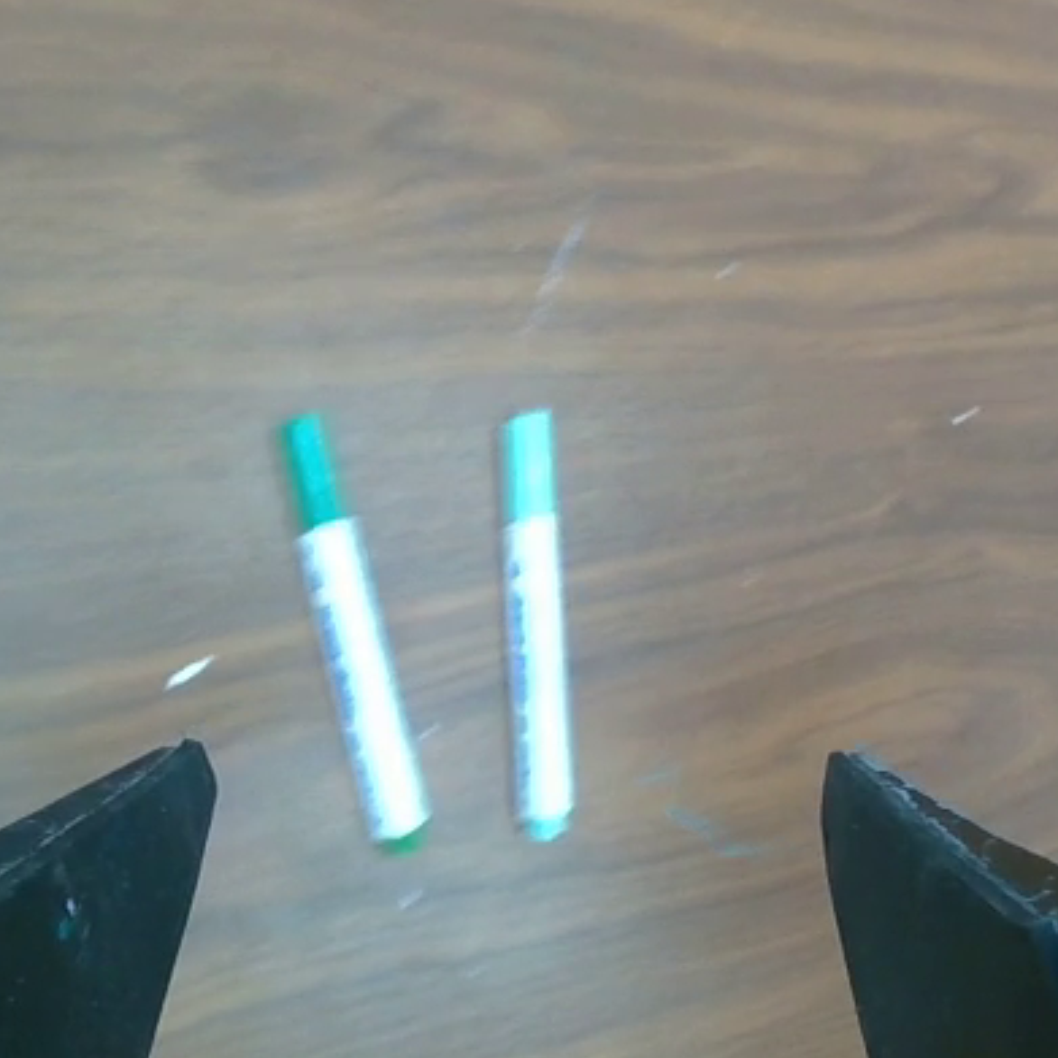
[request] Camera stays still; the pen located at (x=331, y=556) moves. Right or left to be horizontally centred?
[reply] right
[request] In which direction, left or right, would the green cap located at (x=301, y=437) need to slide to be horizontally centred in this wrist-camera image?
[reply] right
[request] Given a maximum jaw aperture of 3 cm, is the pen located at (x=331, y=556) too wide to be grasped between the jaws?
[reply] nope
